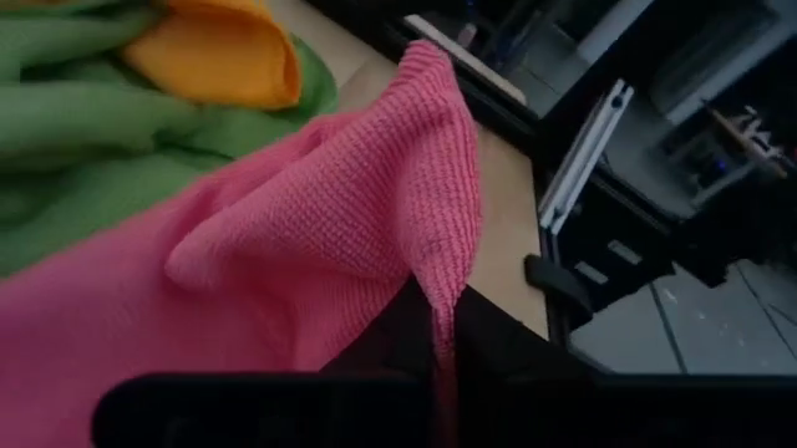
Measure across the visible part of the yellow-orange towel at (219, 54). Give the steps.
True size ≈ 7.1 cm
Opposite edges: (123, 54), (295, 54)
Size in pixels = 295 - 123 = 172 px
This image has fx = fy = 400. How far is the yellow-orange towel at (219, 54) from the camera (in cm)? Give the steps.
Depth = focal length * true size / size in pixels = 400 * 7.1 / 172 = 16.5 cm
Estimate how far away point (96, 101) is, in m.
0.128
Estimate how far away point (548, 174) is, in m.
0.401
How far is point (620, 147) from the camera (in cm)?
350.1
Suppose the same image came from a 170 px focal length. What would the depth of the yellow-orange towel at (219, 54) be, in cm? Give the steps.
Depth = focal length * true size / size in pixels = 170 * 7.1 / 172 = 7.0 cm
